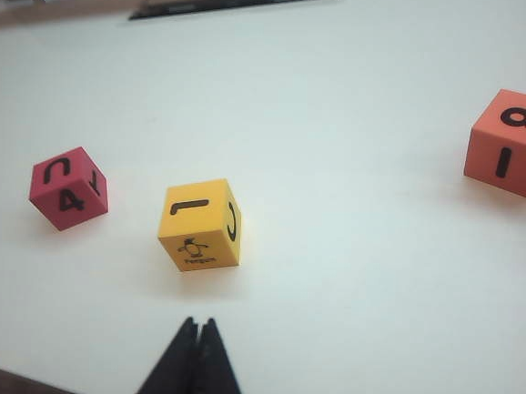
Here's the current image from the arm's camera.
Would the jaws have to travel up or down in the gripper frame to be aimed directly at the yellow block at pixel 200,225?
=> down
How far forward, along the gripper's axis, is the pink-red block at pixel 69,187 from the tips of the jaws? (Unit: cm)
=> approx. 25.1 cm
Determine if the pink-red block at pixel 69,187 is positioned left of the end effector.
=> yes
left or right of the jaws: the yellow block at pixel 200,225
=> left
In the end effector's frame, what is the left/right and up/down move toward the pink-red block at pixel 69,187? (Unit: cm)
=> left: 15.2 cm, then down: 12.7 cm
